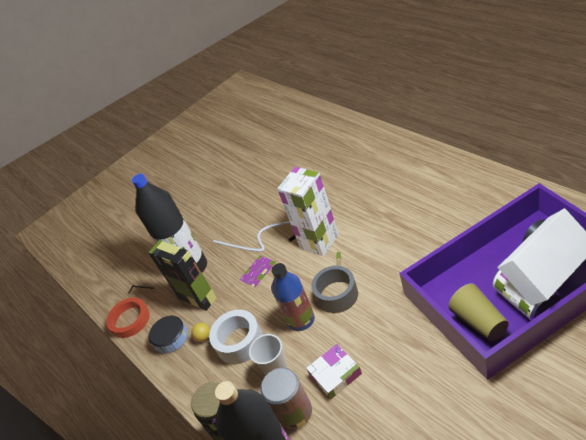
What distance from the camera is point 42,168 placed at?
12.244ft

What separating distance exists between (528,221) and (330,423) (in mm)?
633

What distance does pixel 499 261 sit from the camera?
4.270 ft

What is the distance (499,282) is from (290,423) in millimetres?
493

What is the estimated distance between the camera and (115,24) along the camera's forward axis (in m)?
3.835

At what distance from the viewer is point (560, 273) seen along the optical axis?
1117 mm

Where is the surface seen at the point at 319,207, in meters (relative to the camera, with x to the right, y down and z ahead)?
(0.060, -0.028, 1.381)

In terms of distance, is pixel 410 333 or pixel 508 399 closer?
pixel 508 399

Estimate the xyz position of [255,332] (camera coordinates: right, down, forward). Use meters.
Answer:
(-0.081, 0.239, 1.289)

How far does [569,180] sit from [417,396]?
1.743m

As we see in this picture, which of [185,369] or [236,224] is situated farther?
[236,224]

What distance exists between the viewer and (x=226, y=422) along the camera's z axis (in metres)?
0.915

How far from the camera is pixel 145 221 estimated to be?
1376 mm

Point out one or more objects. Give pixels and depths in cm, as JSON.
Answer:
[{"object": "can", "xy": [168, 334], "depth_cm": 136.7}]

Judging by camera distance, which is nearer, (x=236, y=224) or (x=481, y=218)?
(x=481, y=218)

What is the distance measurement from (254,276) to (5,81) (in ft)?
9.466

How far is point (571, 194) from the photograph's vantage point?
4.525 ft

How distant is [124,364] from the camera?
2488mm
